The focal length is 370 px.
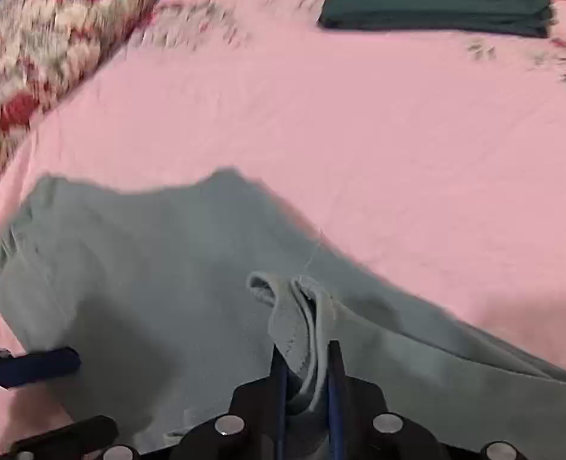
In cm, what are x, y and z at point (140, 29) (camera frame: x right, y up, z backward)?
(-25.9, 36.2, -55.9)

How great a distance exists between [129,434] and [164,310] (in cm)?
7.5

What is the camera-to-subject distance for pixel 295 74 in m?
0.324

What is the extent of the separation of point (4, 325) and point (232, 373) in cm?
22.7

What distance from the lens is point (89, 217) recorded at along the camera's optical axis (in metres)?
0.273

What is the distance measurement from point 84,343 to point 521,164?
1.007 ft

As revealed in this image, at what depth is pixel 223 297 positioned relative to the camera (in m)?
0.199

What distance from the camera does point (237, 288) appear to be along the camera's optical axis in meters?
0.200

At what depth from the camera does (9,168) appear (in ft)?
1.318

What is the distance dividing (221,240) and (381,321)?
107 millimetres

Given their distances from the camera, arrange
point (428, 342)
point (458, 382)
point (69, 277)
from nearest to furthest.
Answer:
point (458, 382) < point (428, 342) < point (69, 277)

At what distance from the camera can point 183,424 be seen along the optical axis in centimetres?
16.1

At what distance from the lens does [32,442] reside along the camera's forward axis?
0.112 meters

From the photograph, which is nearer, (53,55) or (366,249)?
(366,249)

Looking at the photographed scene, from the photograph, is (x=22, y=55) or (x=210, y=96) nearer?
(x=210, y=96)

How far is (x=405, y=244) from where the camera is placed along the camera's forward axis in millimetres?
194

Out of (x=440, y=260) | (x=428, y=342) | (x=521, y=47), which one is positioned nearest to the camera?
(x=428, y=342)

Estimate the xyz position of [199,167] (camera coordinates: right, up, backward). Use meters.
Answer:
(-0.066, 0.050, -0.284)

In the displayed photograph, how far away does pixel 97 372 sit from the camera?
192mm

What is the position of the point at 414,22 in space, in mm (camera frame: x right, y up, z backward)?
(128, 214, -317)

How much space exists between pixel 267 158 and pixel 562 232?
20.4cm

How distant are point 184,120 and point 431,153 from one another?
0.744 ft

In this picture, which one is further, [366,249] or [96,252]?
[96,252]
